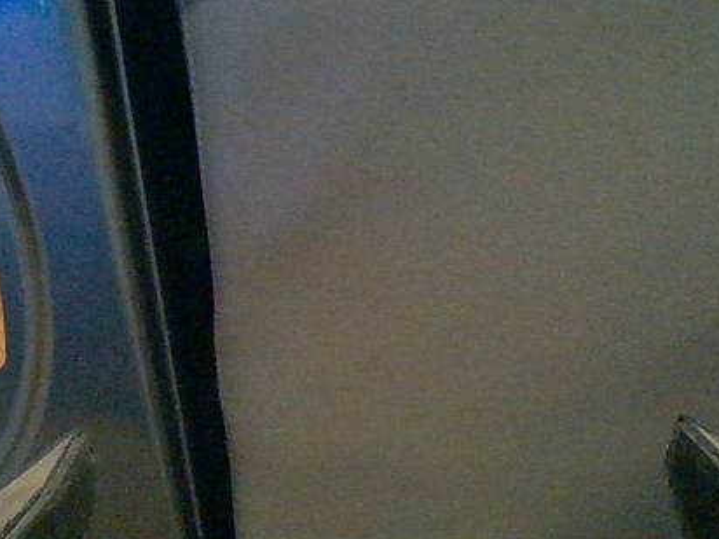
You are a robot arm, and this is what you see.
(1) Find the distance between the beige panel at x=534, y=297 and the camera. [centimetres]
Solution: about 34.4 centimetres
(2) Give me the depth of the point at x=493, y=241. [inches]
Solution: about 12.9 inches
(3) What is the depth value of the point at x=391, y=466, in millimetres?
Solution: about 410 millimetres
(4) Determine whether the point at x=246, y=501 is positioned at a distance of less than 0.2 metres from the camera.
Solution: no
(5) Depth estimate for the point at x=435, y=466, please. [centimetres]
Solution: about 41.0 centimetres
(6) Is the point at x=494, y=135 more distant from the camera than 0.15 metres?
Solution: yes
